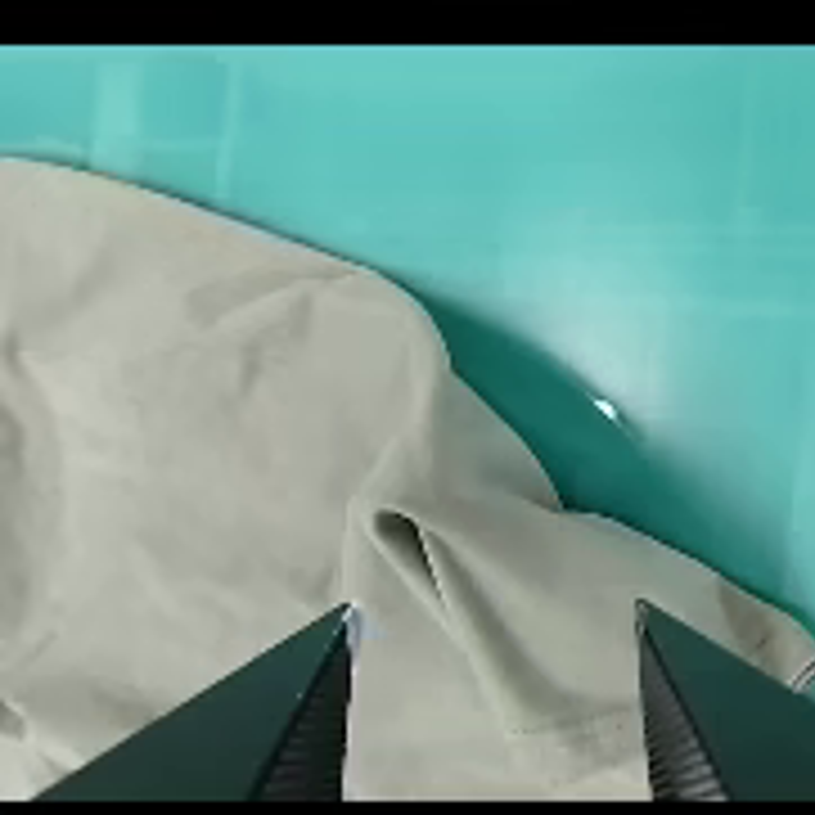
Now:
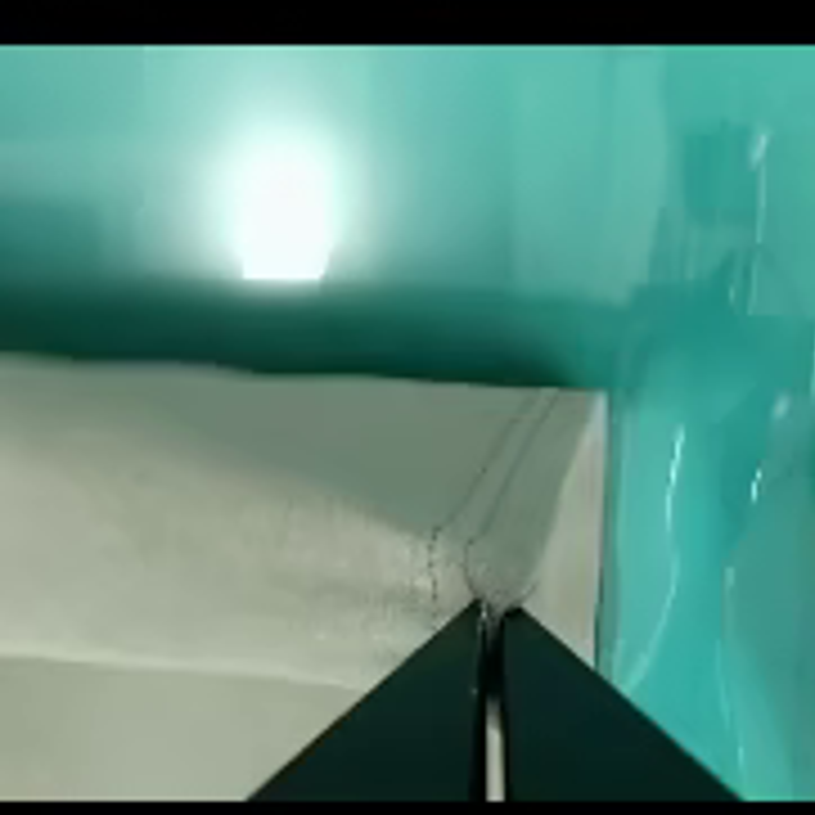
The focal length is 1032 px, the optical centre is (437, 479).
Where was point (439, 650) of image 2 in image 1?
on the gripper
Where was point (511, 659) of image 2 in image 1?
on the gripper
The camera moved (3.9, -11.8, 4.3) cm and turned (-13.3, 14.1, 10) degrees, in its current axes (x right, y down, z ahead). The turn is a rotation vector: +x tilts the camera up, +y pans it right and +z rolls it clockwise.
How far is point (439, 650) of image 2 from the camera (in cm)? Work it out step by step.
Same point in image 1: it moves with the camera, so can't triangulate
Depth by eye ≈ 14.4 cm
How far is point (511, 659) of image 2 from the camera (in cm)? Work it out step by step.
Same point in image 1: it moves with the camera, so can't triangulate
Depth by eye ≈ 14.0 cm
